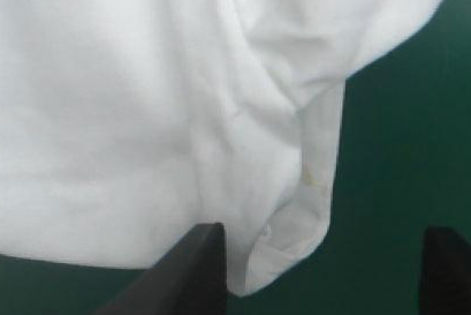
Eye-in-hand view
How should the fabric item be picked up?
Gently pinch a loose edge
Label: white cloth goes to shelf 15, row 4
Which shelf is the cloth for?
Shelf 15
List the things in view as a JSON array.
["white cloth", "green surface", "two black gripper fingers"]
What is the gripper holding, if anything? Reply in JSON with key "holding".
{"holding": null}
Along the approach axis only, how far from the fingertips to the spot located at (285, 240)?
2.9 cm along the approach axis.
